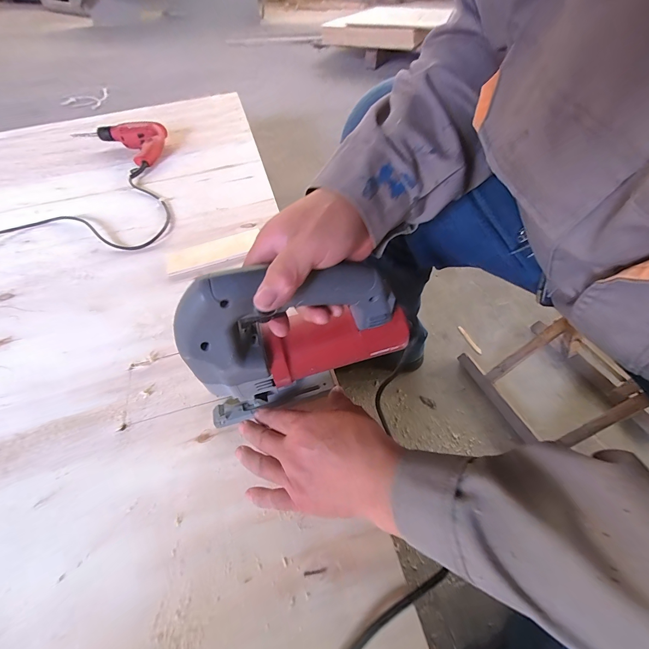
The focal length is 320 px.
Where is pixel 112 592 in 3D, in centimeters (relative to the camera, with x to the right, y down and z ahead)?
(-20.2, 25.5, 30.6)

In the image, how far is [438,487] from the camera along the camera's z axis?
0.728 ft

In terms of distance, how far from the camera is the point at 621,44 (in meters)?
0.16

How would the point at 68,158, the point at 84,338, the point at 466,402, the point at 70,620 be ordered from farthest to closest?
the point at 68,158 → the point at 466,402 → the point at 84,338 → the point at 70,620

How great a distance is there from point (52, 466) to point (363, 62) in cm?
270.0

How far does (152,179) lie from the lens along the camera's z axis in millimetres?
817

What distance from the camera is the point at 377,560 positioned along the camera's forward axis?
1.008 ft

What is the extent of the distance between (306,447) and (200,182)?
2.445 feet

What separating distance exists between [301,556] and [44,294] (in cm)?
61.3

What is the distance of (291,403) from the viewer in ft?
1.32

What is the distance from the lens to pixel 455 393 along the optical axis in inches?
26.56

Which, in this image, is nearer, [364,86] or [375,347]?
[375,347]

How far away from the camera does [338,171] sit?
263 mm

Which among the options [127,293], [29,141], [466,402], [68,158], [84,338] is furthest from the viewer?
[29,141]

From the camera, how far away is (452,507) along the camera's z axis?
8.21 inches

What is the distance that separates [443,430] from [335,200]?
0.54m

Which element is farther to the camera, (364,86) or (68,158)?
(364,86)

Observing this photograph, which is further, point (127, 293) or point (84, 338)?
point (127, 293)

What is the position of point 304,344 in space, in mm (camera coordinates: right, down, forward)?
(-21, 21, 337)

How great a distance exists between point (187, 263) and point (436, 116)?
472mm

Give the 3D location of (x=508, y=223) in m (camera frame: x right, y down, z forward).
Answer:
(0.203, -0.111, 0.354)

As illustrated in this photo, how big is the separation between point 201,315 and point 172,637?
287 millimetres

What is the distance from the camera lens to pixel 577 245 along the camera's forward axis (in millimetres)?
210
